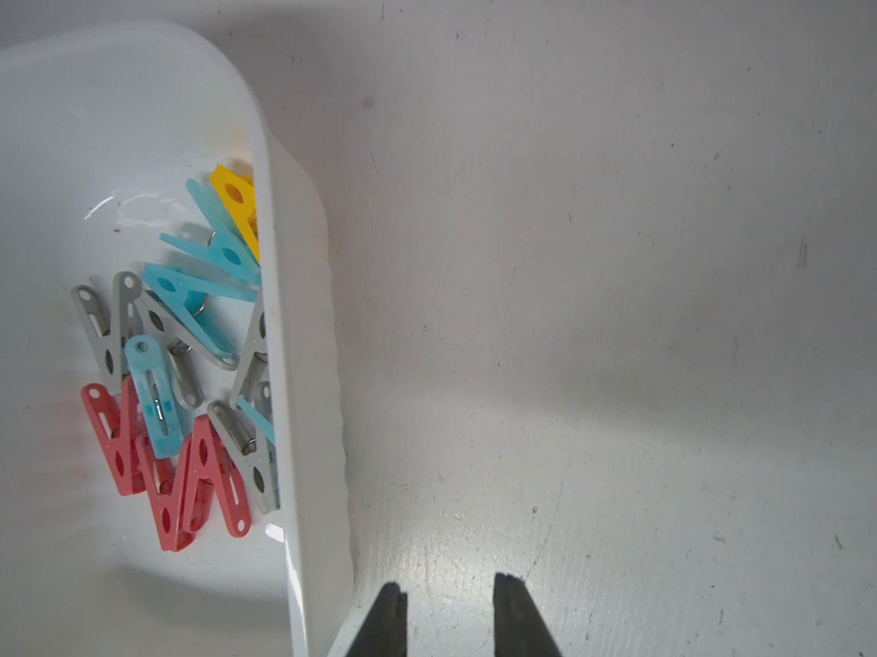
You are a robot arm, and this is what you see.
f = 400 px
### What's the hand-relative offset to the white storage box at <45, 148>?
160 millimeters to the left, then 88 millimeters up, then 126 millimeters forward

### In your own frame, how far and which ways do you need to move to touch the light blue clothespin at <144, 351>?
124 millimeters to the left, then 11 millimeters up, then 99 millimeters forward

### Lateral offset direction of the red clothespin at <124, 425> relative to the TCP: left or right?
left

